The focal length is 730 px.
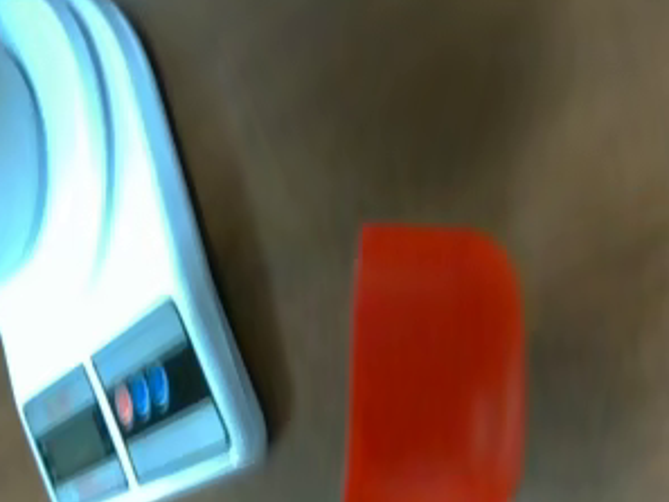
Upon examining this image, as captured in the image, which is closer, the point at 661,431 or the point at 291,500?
the point at 661,431

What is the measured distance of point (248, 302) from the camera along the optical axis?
0.847ft

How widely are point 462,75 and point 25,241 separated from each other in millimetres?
178

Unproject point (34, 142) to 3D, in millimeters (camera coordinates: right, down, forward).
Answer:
(-110, -39, 275)

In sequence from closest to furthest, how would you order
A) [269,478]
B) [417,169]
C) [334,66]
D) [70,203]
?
[417,169] < [334,66] < [269,478] < [70,203]

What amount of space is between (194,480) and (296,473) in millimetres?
42

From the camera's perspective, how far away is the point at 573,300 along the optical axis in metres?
0.17

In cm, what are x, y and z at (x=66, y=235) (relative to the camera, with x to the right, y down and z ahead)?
(-10.1, -0.6, 27.9)

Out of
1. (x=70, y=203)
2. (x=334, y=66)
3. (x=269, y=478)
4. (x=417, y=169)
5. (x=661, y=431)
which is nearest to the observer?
(x=661, y=431)

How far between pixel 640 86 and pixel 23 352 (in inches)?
11.17

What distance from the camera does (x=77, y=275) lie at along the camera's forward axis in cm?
28.4

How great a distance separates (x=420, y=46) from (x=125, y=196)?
0.12 m

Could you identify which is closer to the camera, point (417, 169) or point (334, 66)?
point (417, 169)

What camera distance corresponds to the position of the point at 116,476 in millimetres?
297

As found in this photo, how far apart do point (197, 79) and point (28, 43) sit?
68 mm

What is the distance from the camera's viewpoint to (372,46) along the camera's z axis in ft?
0.71

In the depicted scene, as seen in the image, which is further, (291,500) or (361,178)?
(291,500)

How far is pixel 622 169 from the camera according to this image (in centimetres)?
16.5

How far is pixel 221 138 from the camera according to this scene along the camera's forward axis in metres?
0.27

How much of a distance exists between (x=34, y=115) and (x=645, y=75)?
215mm

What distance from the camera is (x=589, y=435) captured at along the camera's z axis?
170 mm

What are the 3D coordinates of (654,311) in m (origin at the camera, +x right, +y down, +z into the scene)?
(0.071, 0.014, 0.160)

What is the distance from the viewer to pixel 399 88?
21.0 cm
